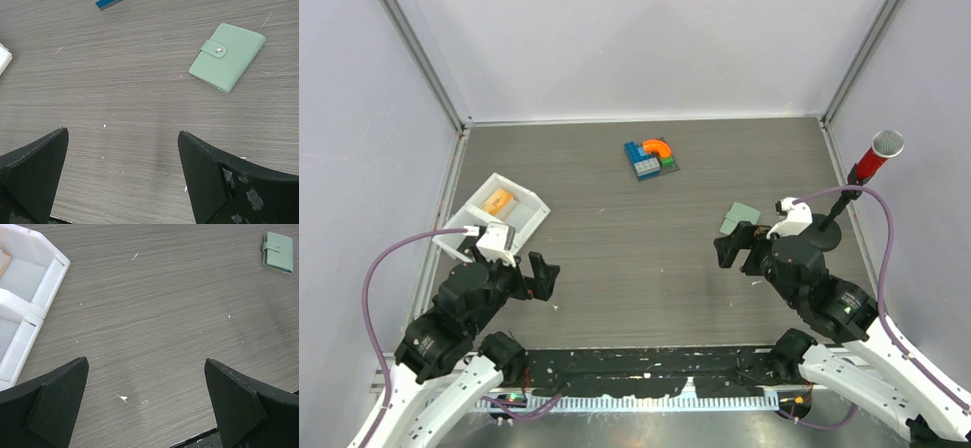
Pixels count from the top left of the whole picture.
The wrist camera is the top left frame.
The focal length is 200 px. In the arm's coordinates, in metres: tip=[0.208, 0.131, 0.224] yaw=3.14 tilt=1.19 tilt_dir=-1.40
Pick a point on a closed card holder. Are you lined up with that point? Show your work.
Closed card holder: pixel (227, 57)
Where the gripper would land if it went straight down: (173, 154)
Error right in the image: about 0.101 m
Error up in the image: about 0.154 m
Image right, in the arm's axes = (cos(yaw), sin(yaw)) = (cos(3.14), sin(3.14)) = (-1.000, 0.002)
Image up, in the arm's axes = (-sin(yaw), cos(yaw)) = (-0.002, -1.000)
Move = error right * image right + error up * image up = 0.101 * (-1.000, 0.002) + 0.154 * (-0.002, -1.000) = (-0.101, -0.154) m
Target = tip + move = (0.208, 0.131) + (-0.101, -0.154) = (0.107, -0.023) m
Distance to move = sqrt((-0.101)^2 + (-0.154)^2) = 0.184 m
Lined up (within 0.02 m)? 0.184 >= 0.02, so no
